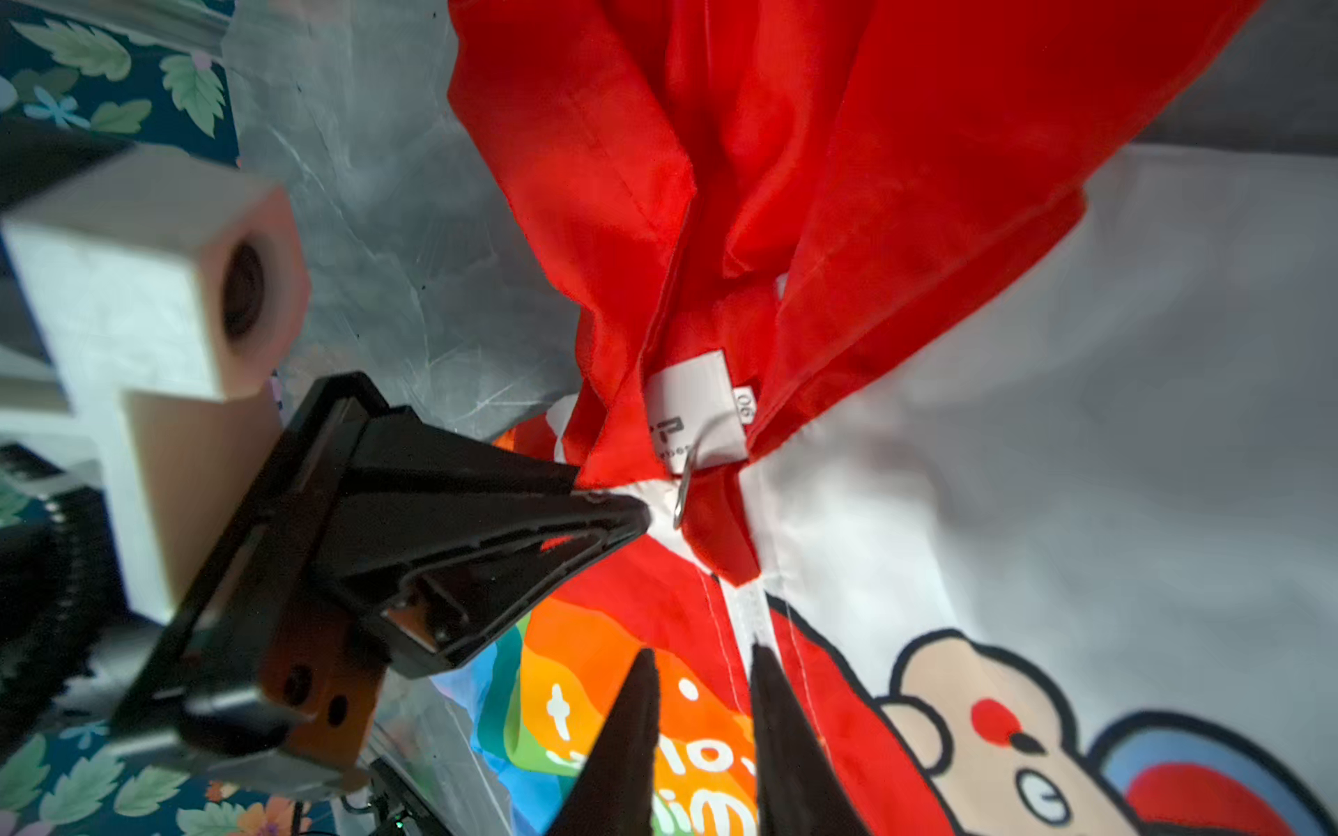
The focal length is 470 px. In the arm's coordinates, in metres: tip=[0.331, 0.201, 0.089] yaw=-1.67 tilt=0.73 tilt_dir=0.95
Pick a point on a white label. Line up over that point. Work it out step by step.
White label: pixel (690, 393)
Going straight down, the gripper lands at: (809, 566)
Error right in the picture ≈ -0.030 m
Error up in the picture ≈ 0.049 m
Picture right, in the arm's axes = (cos(yaw), sin(yaw)) = (cos(-1.67), sin(-1.67)) = (-0.099, -0.995)
Picture up, in the arm's axes = (-sin(yaw), cos(yaw)) = (0.995, -0.099)
Move = error right × picture right + error up × picture up = -0.030 × (-0.099, -0.995) + 0.049 × (0.995, -0.099) = (0.052, 0.025) m
Target = tip + move = (0.331, 0.201) + (0.052, 0.025) = (0.383, 0.226) m
Distance to move = √(0.052² + 0.025²) = 0.058 m
Lined up before moving (within 0.02 m)? 0.058 ≥ 0.02, so no
